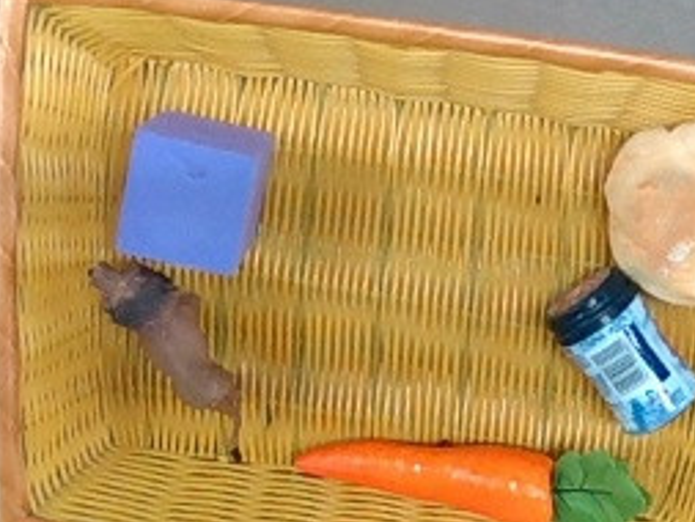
Measured in real life, the narrower of the small jar and the yellow woven tray at column 443, row 155 is the small jar.
Left/right direction to push the small jar to the yellow woven tray at column 443, row 155: left.
